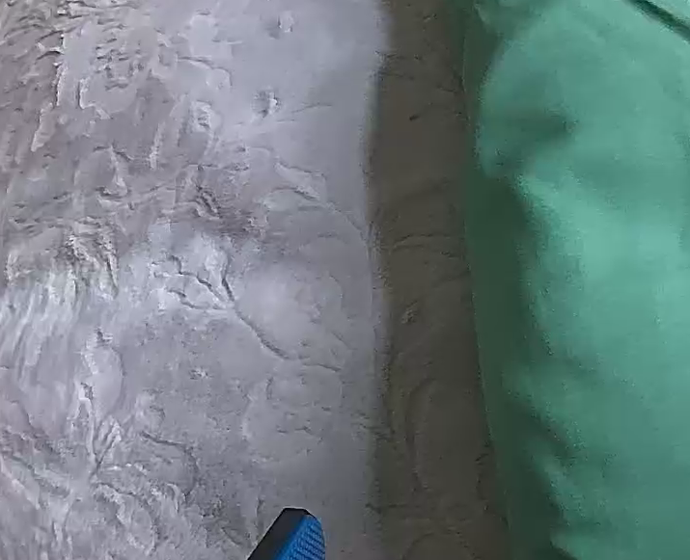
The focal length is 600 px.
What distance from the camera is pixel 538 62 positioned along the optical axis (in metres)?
0.22

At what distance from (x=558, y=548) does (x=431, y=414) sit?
0.09 metres

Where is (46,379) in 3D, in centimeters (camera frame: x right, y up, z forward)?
(-17.2, -4.8, 30.6)

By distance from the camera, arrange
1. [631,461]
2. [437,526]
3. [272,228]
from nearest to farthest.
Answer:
1. [631,461]
2. [437,526]
3. [272,228]

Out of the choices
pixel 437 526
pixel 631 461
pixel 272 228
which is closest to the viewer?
pixel 631 461

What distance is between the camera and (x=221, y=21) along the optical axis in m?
0.34

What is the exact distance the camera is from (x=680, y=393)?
17.0cm

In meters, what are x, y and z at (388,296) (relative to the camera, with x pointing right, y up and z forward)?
(0.020, -0.008, 0.270)

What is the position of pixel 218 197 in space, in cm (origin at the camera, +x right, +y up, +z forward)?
(-6.8, 4.4, 31.0)

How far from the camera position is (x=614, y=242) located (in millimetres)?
195

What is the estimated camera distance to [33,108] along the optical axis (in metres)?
0.36

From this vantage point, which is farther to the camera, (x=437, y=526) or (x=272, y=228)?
(x=272, y=228)

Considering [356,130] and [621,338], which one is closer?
[621,338]

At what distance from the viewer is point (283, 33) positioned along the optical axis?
13.03 inches

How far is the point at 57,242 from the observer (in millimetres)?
333

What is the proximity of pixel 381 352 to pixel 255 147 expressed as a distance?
131 millimetres

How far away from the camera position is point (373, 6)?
323mm

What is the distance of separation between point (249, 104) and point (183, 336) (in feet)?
0.42

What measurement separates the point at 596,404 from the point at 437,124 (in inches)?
6.74

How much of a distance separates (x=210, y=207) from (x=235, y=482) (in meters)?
0.14

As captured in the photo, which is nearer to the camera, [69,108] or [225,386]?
[225,386]

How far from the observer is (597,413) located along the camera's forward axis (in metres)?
0.17

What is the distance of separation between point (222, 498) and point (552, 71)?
23.3 centimetres
